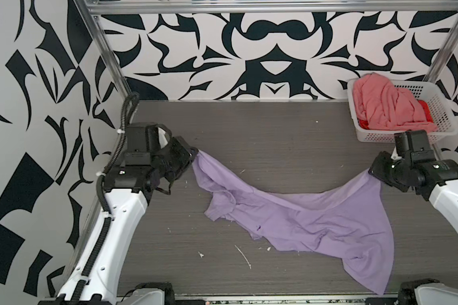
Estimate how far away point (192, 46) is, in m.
1.093
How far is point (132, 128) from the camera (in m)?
0.581
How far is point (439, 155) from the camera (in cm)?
112.9
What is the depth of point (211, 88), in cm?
123.2
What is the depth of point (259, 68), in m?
1.165
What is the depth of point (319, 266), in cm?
83.8
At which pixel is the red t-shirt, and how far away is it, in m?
(362, 124), 1.128 m
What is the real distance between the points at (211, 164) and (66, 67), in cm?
51.3
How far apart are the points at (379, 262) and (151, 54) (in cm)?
101.0
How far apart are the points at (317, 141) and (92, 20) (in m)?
0.853
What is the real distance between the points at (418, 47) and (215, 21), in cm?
72.9
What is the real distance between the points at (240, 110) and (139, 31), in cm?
47.4
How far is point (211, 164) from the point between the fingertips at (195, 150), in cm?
6.5
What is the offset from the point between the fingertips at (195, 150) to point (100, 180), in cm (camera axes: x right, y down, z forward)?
-11.5, 3.9, -25.4
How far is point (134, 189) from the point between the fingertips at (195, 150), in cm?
28.6
